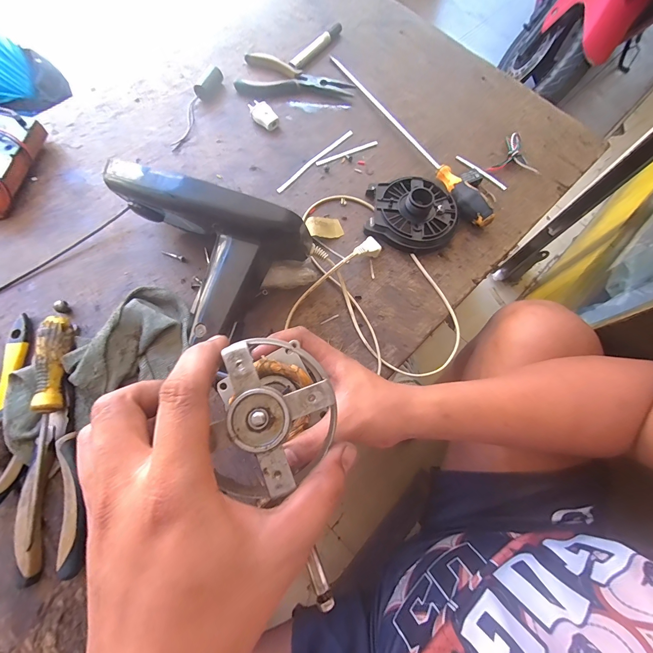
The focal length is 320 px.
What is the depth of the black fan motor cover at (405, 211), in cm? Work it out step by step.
Edges: (364, 225), (457, 225)
True size across the view ≈ 12.6 cm
Size in pixels = 457 - 364 = 93 px
Distance = focal length * true size / size in pixels = 320 * 12.6 / 93 = 43.4 cm
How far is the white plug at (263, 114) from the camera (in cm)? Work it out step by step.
Edges: (253, 101), (275, 129)
True size across the view ≈ 5.4 cm
Size in pixels = sqrt((275 - 253)^2 + (129 - 101)^2) = 36 px
Distance = focal length * true size / size in pixels = 320 * 5.4 / 36 = 48.0 cm
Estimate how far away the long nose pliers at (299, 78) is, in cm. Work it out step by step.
Edges: (234, 84), (352, 85)
True size across the view ≈ 19.0 cm
Size in pixels = sqrt((352 - 234)^2 + (85 - 84)^2) = 118 px
Distance = focal length * true size / size in pixels = 320 * 19.0 / 118 = 51.5 cm
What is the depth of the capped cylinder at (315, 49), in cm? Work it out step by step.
Edges: (293, 66), (342, 26)
True size across the view ≈ 11.0 cm
Size in pixels = sqrt((342 - 293)^2 + (66 - 26)^2) = 63 px
Distance = focal length * true size / size in pixels = 320 * 11.0 / 63 = 55.9 cm
